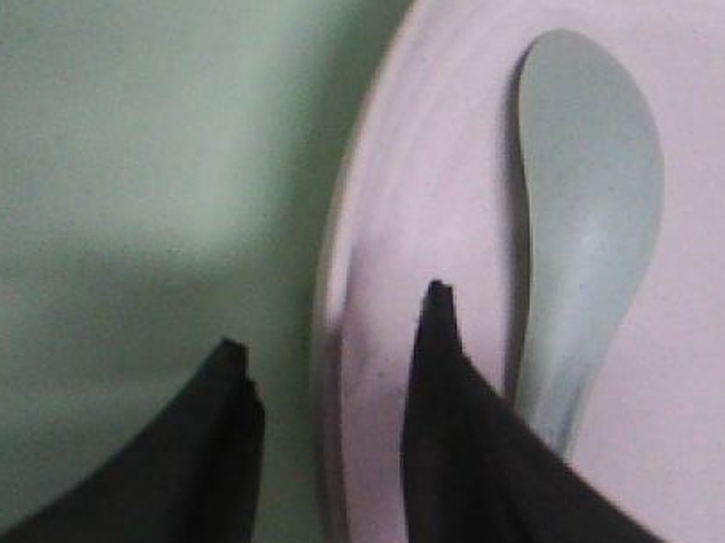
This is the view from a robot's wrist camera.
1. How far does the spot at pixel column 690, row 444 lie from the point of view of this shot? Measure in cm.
20.0
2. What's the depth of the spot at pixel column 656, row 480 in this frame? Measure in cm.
19.4
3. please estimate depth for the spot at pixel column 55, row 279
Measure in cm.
13.0
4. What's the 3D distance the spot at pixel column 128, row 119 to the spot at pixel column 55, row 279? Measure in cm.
2.7
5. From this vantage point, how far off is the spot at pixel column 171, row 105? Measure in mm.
140
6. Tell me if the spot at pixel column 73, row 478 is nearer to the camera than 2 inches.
no
